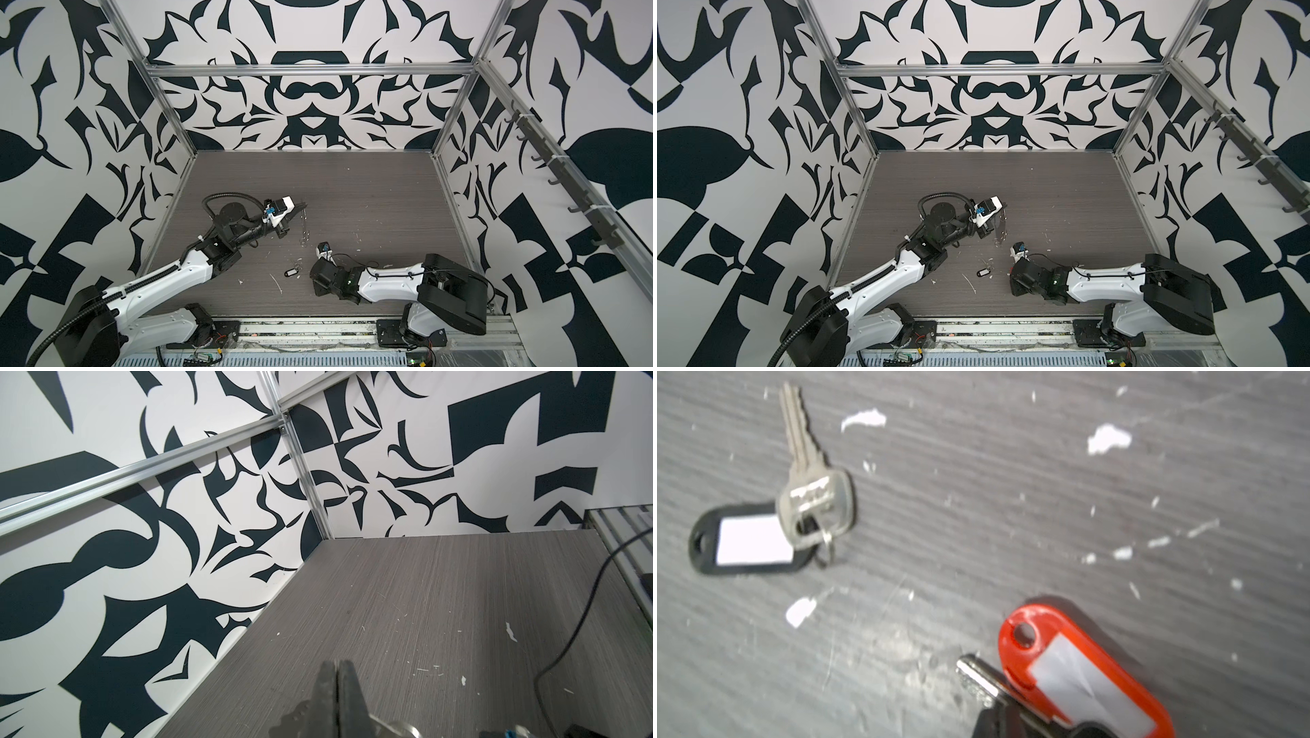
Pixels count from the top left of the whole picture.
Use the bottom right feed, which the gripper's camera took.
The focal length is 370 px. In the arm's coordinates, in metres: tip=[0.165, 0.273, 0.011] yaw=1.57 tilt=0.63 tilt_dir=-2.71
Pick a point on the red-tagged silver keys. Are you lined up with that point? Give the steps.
Red-tagged silver keys: pixel (1083, 685)
Going straight down, the gripper lands at: (1009, 722)
Offset right in the picture ≈ 0.020 m
Offset up in the picture ≈ 0.013 m
Picture right, in the arm's axes = (cos(yaw), sin(yaw)) = (cos(1.57), sin(1.57)) = (0.001, 1.000)
Picture up, in the arm's axes = (-sin(yaw), cos(yaw)) = (-1.000, 0.001)
Move = offset right · picture right + offset up · picture up = 0.020 · (0.001, 1.000) + 0.013 · (-1.000, 0.001) = (-0.013, 0.020) m
New position = tip + move = (0.165, 0.273) + (-0.013, 0.020) = (0.152, 0.293) m
Distance to move = √((-0.013)² + 0.020²) = 0.024 m
Lined up (within 0.02 m)? 0.024 ≥ 0.02, so no
